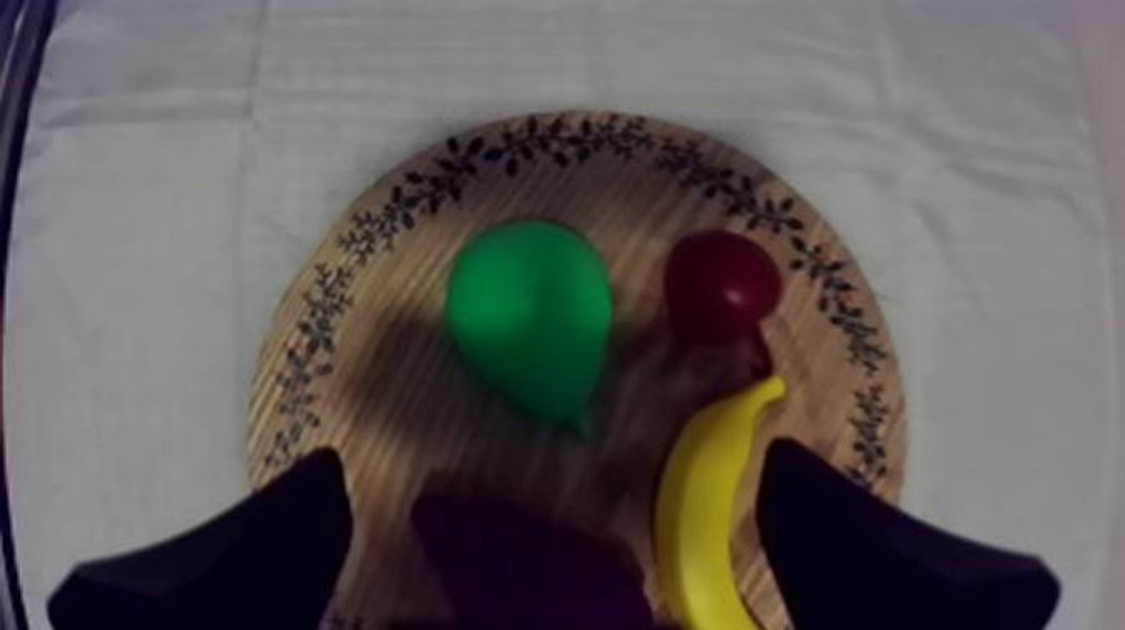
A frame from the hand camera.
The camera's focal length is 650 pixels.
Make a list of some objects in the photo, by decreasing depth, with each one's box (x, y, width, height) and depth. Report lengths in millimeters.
1. round wooden board: [248, 112, 656, 516], 260 mm
2. yellow banana: [655, 375, 130, 255], 253 mm
3. dark red balloon: [665, 230, 117, 115], 250 mm
4. dark purple object: [412, 494, 241, 136], 227 mm
5. green balloon: [445, 221, 168, 215], 223 mm

